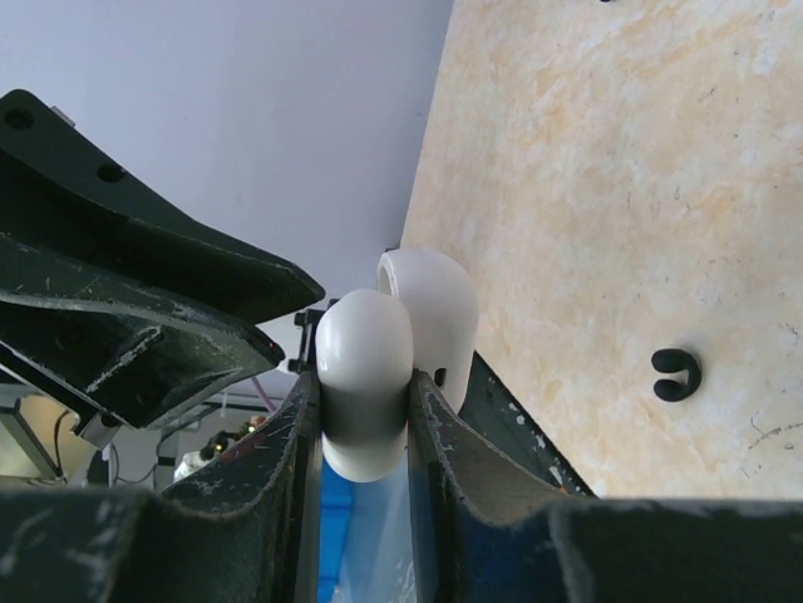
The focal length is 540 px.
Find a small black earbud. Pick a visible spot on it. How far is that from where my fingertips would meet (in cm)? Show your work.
Where the fingertips would meet: at (371, 380), depth ≈ 14.9 cm
Small black earbud: at (671, 361), depth ≈ 26.8 cm
Forward = object depth - fingertip depth = 26.8 - 14.9 = 11.9 cm
Right of the fingertips ≈ 14.6 cm
Down from the fingertips ≈ 0.7 cm
Distance = sqrt(forward^2 + right^2 + down^2) = sqrt(11.9^2 + 14.6^2 + 0.7^2) = 18.8 cm
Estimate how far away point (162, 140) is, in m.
0.750
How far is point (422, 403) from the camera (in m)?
0.121
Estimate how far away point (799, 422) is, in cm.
21.3
